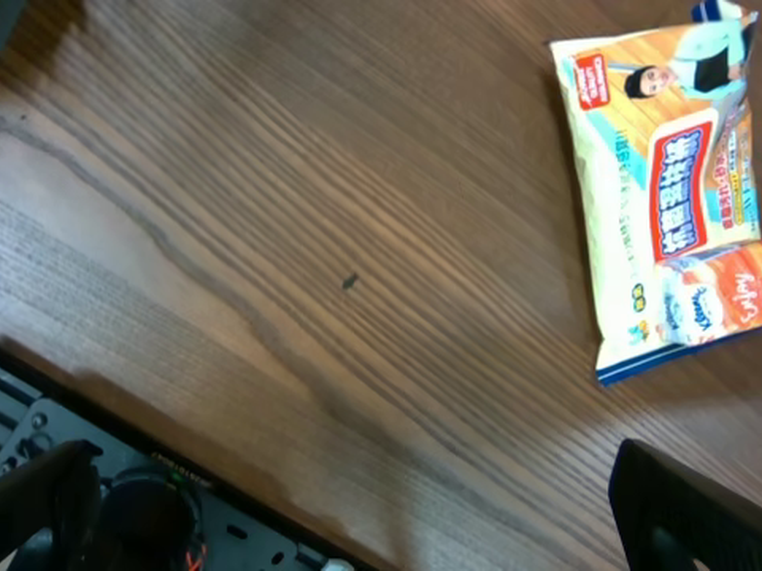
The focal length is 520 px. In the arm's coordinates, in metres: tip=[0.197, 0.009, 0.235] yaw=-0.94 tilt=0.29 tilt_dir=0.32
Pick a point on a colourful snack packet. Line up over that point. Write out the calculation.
Colourful snack packet: at (723, 284)
Spot straight below the gripper: (319, 268)
Gap right in the picture: about 0.247 m
Gap up in the picture: about -0.003 m
Picture right, in the arm's axes = (cos(yaw), sin(yaw)) = (cos(-0.94), sin(-0.94)) = (0.590, -0.808)
Picture up, in the arm's axes = (-sin(yaw), cos(yaw)) = (0.808, 0.590)
Move = gap right * picture right + gap up * picture up = 0.247 * (0.590, -0.808) + (-0.003) * (0.808, 0.590) = (0.143, -0.201) m
Target = tip + move = (0.197, 0.009) + (0.143, -0.201) = (0.340, -0.192) m
Length of the move = sqrt(0.143^2 + (-0.201)^2) = 0.247 m
Lined up to begin with (within 0.02 m)? 0.247 >= 0.02, so no
